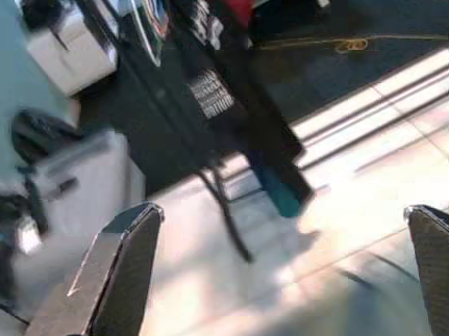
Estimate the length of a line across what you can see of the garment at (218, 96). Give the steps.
Real size ≈ 13.0 cm
Edge pixels: (199, 106), (253, 79)
Size in pixels = √((253 - 199)² + (106 - 79)²) = 60 px
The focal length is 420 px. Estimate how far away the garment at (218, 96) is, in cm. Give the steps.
Depth = focal length · real size / size in pixels = 420 · 13.0 / 60 = 91.0 cm
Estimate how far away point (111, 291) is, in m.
0.08
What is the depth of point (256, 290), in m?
1.10
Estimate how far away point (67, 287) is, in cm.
7.7
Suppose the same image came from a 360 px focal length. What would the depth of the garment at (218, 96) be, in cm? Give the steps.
Depth = focal length · real size / size in pixels = 360 · 13.0 / 60 = 78.0 cm
